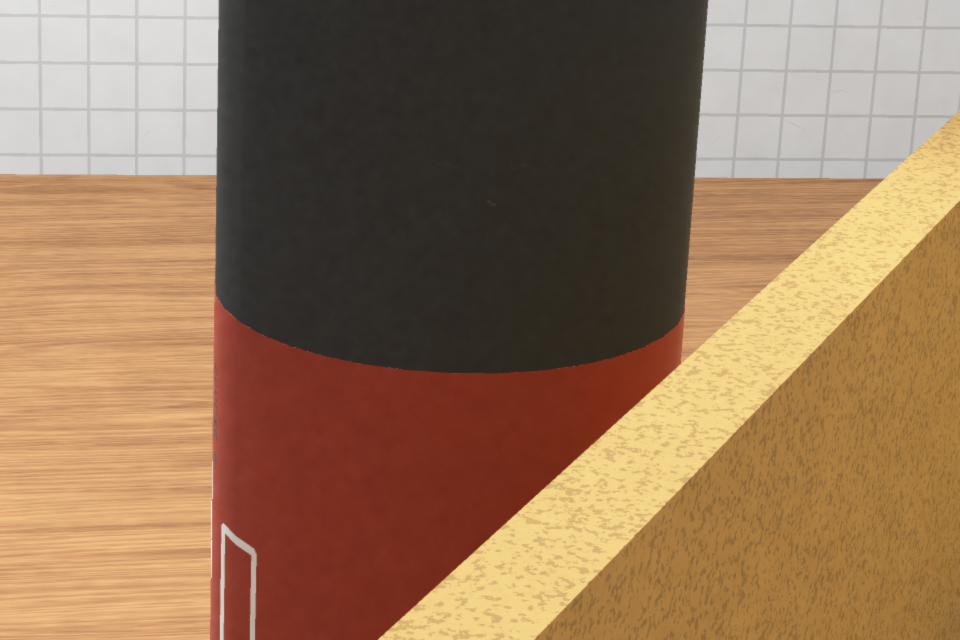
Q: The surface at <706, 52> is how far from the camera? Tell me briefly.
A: Roughly 3.23 m.
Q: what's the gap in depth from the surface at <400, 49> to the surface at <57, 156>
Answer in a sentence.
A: That's about 2.73 m.
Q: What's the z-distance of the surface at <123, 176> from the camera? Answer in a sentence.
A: The surface at <123, 176> sits about 3.17 m away.
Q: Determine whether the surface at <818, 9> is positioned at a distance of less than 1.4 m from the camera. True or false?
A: False.
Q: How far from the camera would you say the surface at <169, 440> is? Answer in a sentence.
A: It's roughly 2.40 m from the lens.
